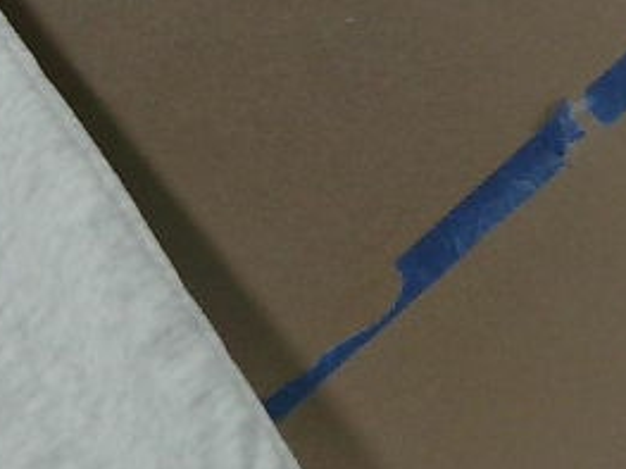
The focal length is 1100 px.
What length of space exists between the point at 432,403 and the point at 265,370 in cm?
4.1

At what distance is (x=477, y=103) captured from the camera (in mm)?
256

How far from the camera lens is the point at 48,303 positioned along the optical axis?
245 mm

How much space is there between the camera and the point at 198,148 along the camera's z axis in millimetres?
268

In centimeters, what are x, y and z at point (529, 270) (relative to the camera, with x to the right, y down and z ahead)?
(5.1, 0.8, 25.8)

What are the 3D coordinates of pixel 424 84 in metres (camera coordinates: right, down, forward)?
(0.026, -0.035, 0.258)

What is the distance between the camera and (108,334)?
242 millimetres

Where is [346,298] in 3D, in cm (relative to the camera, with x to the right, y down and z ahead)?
(0.8, 1.5, 26.5)

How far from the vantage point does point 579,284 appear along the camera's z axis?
257 millimetres

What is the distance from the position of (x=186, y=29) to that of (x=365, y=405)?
10.1 cm

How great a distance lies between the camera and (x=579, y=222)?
0.255 metres

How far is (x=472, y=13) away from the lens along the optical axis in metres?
0.255

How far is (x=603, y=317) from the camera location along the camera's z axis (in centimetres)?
25.6

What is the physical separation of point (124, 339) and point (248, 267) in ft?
0.129

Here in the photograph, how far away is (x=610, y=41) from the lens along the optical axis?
9.84 inches

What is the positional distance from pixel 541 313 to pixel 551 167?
34 millimetres

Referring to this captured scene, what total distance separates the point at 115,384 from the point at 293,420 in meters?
0.048
